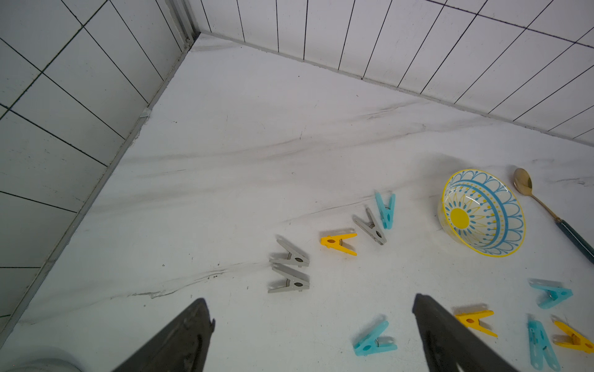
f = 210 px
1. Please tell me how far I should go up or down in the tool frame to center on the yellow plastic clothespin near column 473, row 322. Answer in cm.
The up/down offset of the yellow plastic clothespin near column 473, row 322 from the tool axis, in the gripper's own frame, is 20.0 cm down.
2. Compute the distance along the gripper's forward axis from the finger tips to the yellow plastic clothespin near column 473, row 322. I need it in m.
0.116 m.
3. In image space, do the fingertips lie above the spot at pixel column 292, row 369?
Yes.
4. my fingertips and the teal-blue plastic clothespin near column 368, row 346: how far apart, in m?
roughly 0.240 m
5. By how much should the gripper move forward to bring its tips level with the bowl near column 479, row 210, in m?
Around 0.224 m forward.
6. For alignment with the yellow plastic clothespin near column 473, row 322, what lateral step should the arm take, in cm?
For the yellow plastic clothespin near column 473, row 322: 23.2 cm right.
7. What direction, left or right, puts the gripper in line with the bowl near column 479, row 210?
Right, no doubt.
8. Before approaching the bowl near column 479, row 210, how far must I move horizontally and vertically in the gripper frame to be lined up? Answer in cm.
The sideways and vertical offset from the gripper's axis to the bowl near column 479, row 210 is 28.2 cm right and 9.7 cm down.
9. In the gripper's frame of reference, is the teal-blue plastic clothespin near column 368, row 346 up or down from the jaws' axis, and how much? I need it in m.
The TCP, moving up or down in gripper coordinates to center on the teal-blue plastic clothespin near column 368, row 346, needs to go 0.207 m down.
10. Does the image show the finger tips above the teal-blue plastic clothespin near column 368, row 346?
Yes.
